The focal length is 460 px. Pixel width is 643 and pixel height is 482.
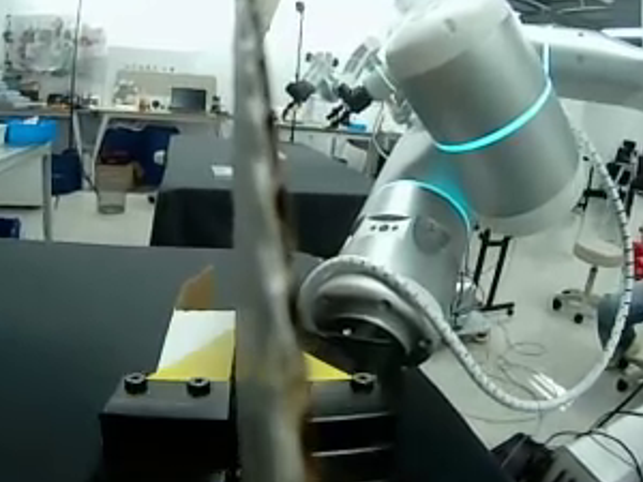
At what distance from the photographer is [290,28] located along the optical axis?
13.208 ft

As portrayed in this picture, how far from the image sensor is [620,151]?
198.33 inches

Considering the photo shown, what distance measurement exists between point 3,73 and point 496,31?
4.764 m

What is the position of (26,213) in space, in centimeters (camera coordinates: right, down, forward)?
(-215.5, -15.0, 281.4)

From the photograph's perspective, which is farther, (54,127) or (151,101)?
(151,101)

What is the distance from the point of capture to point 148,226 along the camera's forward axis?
2.996 metres

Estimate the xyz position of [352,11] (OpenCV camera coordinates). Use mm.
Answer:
(397, -2398, 4340)

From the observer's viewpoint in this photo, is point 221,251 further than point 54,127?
No

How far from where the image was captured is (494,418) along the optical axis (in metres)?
1.498

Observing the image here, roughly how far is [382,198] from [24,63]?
4.598m

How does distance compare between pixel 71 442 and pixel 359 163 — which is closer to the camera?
pixel 71 442

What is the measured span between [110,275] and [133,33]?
160.25 inches

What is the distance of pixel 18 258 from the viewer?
1.874ft

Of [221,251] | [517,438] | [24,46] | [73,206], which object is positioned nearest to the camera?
[221,251]

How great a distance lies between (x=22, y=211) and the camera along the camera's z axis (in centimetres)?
283.8

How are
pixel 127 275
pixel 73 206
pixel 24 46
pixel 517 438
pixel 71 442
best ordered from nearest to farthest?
1. pixel 71 442
2. pixel 127 275
3. pixel 517 438
4. pixel 73 206
5. pixel 24 46

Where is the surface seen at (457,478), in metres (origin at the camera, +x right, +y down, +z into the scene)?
(0.116, 0.194, 0.319)

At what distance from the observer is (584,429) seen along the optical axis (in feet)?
4.603

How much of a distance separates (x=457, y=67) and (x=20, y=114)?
4329mm

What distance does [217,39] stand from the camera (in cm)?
402.7

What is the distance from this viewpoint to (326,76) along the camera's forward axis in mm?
2164

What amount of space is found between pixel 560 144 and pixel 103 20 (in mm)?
4535

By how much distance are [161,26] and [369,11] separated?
2213mm
